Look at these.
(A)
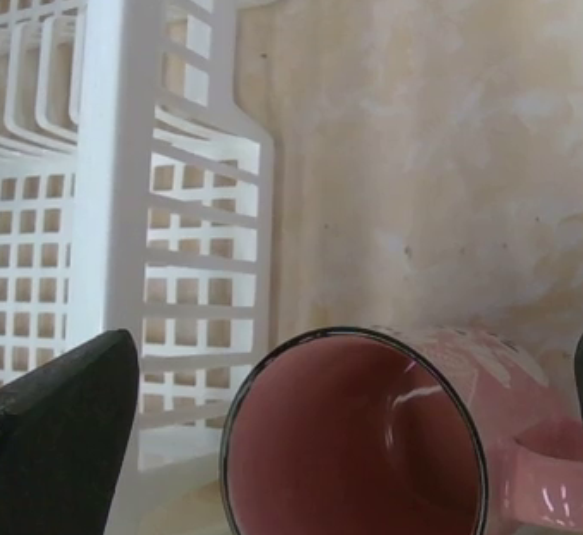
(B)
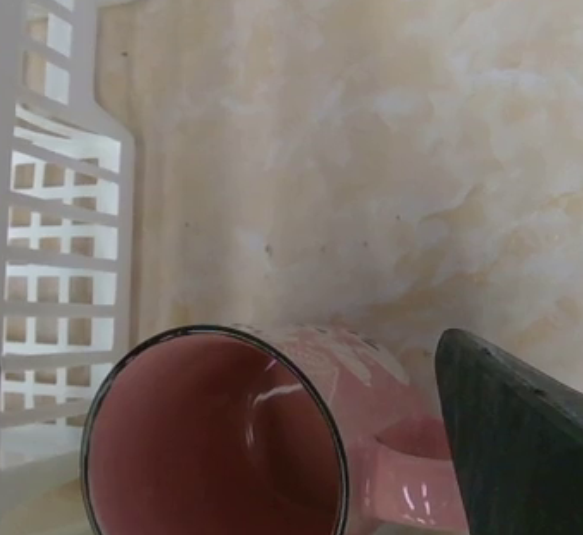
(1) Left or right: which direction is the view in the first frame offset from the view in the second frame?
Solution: left
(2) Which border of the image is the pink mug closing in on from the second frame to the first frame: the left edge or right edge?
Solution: right edge
